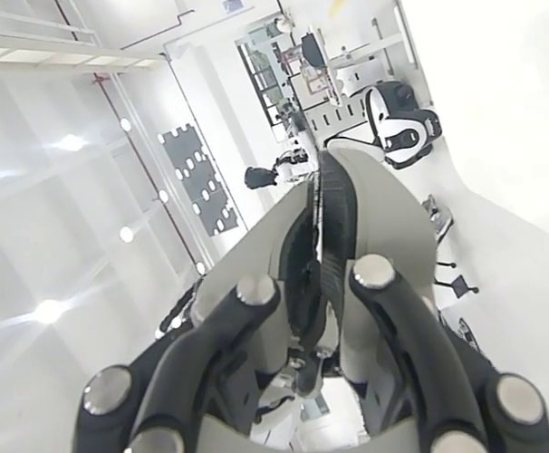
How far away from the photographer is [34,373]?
5064 millimetres

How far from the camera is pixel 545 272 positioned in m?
1.986

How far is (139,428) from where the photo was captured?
0.068 m

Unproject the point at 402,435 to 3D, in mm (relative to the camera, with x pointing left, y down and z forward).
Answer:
(-20, 32, 65)

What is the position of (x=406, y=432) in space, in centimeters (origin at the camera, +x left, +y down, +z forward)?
(-2.1, 3.1, 6.5)

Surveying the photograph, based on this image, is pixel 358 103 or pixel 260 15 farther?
pixel 260 15

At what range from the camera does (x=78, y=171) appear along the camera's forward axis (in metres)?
6.534

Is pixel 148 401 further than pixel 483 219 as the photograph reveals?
No

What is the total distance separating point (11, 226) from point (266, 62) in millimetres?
4589

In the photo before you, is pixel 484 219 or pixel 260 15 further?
pixel 260 15

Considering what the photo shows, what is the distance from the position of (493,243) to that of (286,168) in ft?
5.152

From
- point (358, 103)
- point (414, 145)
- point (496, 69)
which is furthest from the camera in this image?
point (358, 103)

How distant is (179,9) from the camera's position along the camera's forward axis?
680.2 cm

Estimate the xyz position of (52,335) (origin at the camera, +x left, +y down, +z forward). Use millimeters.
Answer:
(2637, 1259, 5367)

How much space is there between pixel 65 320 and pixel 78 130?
10.311 ft

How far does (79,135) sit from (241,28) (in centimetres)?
333.1

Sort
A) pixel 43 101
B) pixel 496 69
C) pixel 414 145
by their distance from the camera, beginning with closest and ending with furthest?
1. pixel 496 69
2. pixel 414 145
3. pixel 43 101

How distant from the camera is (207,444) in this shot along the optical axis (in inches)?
2.67

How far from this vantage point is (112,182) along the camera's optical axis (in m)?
7.160

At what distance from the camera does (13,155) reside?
5720 millimetres

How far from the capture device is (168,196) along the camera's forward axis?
27.110 feet

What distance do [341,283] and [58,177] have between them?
6885 millimetres

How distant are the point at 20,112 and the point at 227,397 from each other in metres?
7.208
